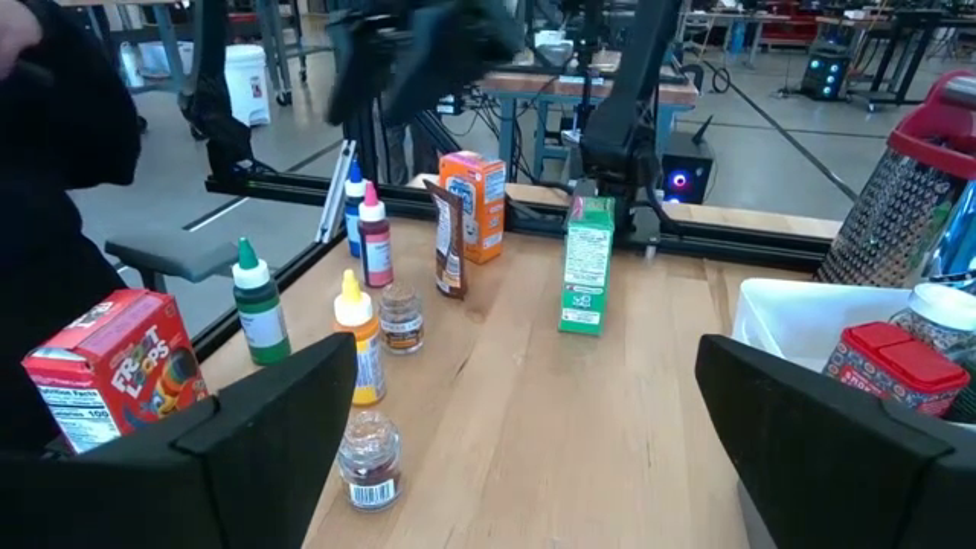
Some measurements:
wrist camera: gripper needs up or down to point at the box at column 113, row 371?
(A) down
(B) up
A
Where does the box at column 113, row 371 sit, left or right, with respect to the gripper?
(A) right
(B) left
B
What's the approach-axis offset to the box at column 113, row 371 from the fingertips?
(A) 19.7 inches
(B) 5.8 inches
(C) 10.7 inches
B
